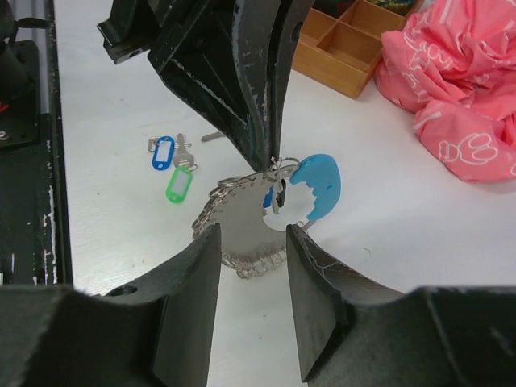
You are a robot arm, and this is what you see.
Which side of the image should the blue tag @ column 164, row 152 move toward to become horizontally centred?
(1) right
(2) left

1

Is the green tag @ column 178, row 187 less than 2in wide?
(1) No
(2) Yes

2

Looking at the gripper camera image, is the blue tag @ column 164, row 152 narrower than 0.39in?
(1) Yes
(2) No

2

